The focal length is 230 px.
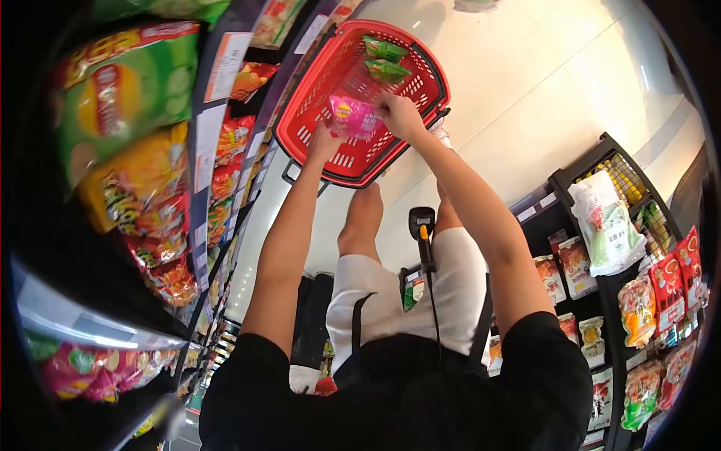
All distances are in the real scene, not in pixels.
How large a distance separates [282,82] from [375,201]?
1.648 ft

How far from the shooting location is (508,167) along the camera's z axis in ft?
2.892

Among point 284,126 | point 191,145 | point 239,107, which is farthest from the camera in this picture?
point 284,126

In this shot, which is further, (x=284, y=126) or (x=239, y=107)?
(x=284, y=126)

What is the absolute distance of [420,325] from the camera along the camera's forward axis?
1.468ft

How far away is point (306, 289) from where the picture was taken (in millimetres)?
1697

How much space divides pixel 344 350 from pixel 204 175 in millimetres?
479

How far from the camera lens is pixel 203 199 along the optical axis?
0.372m

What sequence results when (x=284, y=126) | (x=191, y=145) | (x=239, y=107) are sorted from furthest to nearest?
(x=284, y=126)
(x=239, y=107)
(x=191, y=145)

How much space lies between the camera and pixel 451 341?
1.349 feet

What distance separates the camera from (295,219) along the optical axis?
388 millimetres

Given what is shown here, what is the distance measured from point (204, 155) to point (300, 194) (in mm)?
192

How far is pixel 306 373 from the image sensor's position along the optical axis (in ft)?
3.958

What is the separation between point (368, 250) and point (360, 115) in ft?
1.203

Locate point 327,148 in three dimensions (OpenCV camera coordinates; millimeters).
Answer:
(-77, -176, 480)

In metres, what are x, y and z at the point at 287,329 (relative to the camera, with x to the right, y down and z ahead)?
(-0.102, 0.136, 0.279)

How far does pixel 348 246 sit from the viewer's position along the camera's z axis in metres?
0.642

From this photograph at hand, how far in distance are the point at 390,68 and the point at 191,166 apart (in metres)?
0.551

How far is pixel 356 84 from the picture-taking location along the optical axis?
72.8cm

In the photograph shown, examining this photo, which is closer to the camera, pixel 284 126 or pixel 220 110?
pixel 220 110

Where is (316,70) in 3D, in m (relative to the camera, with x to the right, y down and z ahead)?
(-0.111, -0.380, 0.449)

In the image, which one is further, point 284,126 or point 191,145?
point 284,126

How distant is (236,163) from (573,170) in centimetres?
143.3
